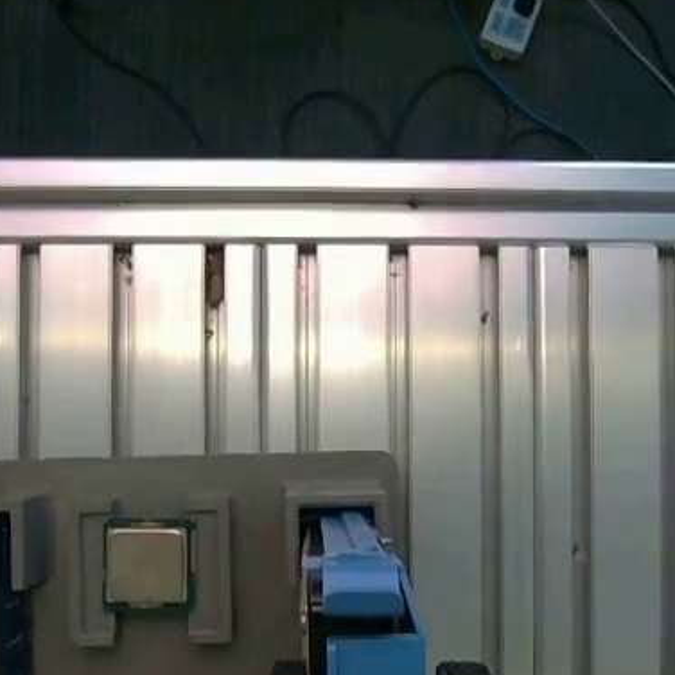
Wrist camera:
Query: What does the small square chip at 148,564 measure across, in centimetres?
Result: 3.3 centimetres.
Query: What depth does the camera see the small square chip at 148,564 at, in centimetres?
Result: 28.4 centimetres.
